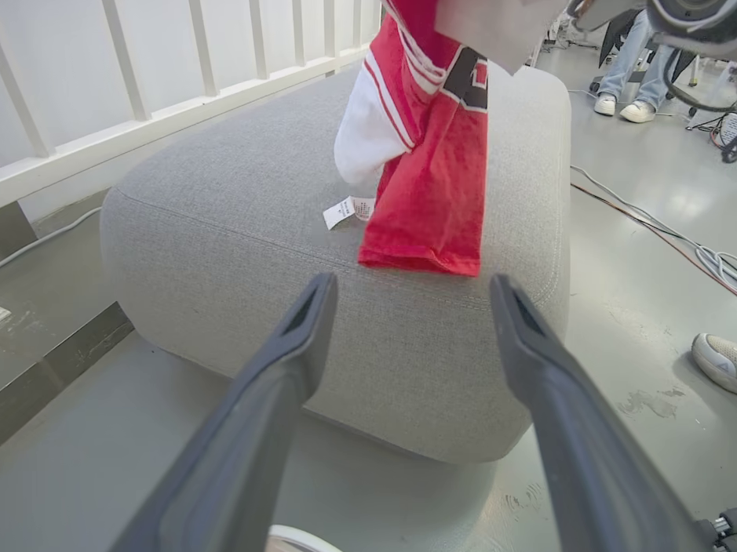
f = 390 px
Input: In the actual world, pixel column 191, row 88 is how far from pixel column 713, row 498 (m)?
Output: It comes to 1.252 m.
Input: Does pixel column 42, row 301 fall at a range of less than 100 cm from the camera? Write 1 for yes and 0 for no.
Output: 1
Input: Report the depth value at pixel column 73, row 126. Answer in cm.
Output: Depth: 81.8 cm.
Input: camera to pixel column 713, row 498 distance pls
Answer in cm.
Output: 50.1 cm.
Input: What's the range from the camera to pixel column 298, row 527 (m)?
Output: It's roughly 0.470 m from the lens.
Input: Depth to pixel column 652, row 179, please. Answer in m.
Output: I'd say 1.318 m.
